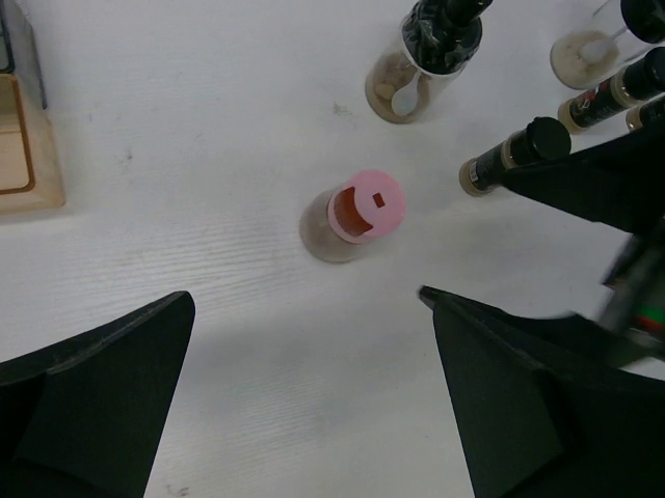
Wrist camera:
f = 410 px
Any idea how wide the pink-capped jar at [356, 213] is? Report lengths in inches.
roughly 1.8 inches
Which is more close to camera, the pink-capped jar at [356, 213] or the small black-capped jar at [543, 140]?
The pink-capped jar, it seems.
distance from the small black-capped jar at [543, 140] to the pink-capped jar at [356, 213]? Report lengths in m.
My estimate is 0.167 metres.
